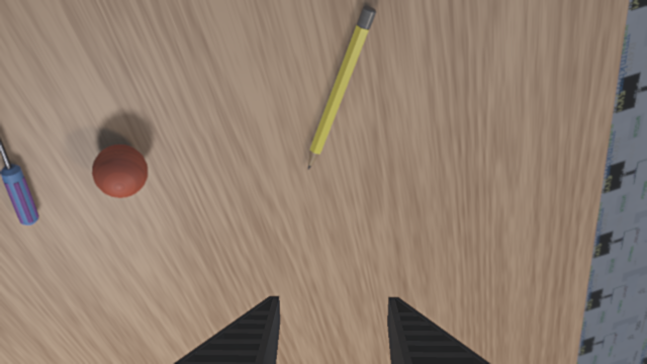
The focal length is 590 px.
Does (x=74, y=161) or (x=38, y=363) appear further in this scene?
(x=38, y=363)

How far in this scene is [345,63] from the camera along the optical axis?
44.2 centimetres

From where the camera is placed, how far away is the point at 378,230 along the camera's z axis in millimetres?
570

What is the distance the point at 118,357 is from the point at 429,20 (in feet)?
1.44

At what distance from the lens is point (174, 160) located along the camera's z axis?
469mm

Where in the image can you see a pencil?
(342,81)

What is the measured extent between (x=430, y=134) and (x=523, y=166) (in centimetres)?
11.2

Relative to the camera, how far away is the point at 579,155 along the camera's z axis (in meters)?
0.57

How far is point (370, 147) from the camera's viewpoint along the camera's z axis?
50.5 centimetres

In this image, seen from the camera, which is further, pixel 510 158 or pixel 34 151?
pixel 510 158

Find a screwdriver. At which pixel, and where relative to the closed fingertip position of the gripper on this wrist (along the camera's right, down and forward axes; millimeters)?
(18, 190), offset (-227, -29, 271)

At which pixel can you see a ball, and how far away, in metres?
[119, 171], 0.421 metres

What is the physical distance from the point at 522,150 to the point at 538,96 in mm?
57

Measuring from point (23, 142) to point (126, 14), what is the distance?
12.6cm

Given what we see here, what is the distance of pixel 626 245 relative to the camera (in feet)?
5.97

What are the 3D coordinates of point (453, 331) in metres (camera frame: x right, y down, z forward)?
(0.154, 0.177, 0.704)

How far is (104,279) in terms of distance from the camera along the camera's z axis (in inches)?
20.82

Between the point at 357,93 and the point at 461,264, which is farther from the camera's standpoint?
the point at 461,264

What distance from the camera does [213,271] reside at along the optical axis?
0.55 meters

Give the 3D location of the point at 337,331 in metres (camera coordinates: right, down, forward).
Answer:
(0.015, 0.164, 0.653)
